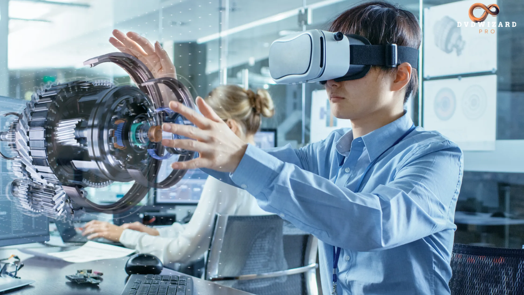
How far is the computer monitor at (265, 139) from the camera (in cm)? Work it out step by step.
Edge pixels: (254, 138), (276, 138)
Physical span ≈ 17.6 cm
Apparent span = 276 − 254 = 22 px
Focal length ≈ 420 px
Distance = focal length × physical span ÷ apparent span = 420 × 17.6 ÷ 22 = 336.0 cm
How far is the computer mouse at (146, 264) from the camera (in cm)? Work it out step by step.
Edge pixels: (124, 267), (163, 265)
Physical span ≈ 8.9 cm
Apparent span = √((163 − 124)² + (267 − 265)²) = 39 px
Distance = focal length × physical span ÷ apparent span = 420 × 8.9 ÷ 39 = 95.8 cm
